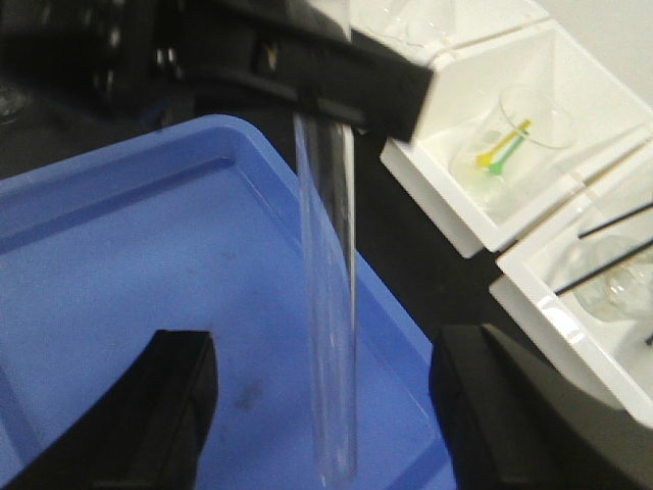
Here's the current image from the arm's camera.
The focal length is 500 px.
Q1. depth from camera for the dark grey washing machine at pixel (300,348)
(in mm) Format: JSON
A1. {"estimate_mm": null}

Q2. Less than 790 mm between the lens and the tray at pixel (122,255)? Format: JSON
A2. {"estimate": true}

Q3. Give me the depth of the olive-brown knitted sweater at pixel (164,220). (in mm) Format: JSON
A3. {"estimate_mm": null}

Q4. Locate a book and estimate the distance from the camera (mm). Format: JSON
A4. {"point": null, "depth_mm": null}

